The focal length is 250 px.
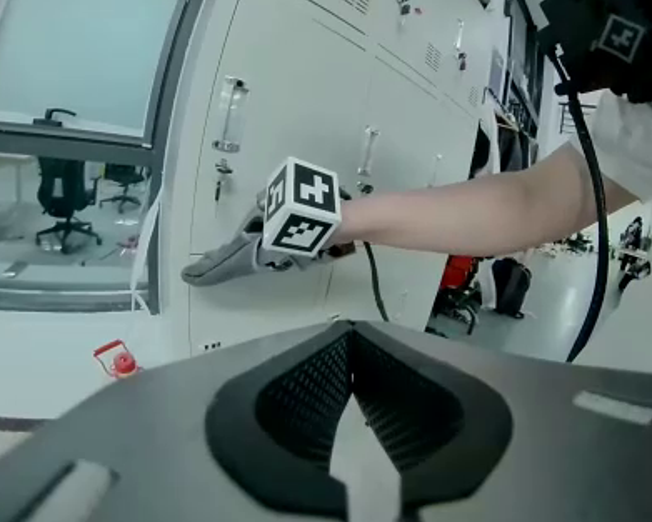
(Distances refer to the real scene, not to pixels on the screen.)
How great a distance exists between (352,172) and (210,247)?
0.999 feet

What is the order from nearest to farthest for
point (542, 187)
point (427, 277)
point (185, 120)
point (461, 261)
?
point (542, 187), point (185, 120), point (427, 277), point (461, 261)

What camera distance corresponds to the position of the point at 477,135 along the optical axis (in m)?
1.049

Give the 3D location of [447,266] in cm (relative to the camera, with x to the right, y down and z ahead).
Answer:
(66.1, 4.7, 129.8)

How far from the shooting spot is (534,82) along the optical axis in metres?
2.871

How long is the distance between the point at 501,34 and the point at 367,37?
7.188 feet

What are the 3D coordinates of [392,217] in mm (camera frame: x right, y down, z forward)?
(85, -54, 308)

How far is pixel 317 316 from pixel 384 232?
34.2cm

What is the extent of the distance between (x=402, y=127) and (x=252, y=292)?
487 millimetres

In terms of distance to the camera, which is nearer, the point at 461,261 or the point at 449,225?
the point at 449,225

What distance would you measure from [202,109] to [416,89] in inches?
18.93

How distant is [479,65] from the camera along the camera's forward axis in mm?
583

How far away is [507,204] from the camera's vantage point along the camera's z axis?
0.270 m

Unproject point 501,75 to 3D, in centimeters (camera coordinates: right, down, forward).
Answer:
(149.2, -151.0, 144.4)

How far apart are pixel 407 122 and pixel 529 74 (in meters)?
4.705

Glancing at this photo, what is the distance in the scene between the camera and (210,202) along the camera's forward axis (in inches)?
14.55

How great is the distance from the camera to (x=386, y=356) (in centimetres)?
9.3

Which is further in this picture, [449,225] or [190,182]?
[190,182]

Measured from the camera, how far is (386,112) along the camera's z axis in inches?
18.40

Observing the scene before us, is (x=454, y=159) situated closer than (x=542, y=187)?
No

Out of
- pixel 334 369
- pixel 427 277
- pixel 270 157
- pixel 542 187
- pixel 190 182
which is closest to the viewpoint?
pixel 334 369

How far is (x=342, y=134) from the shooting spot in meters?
0.437

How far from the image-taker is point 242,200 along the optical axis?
396 mm
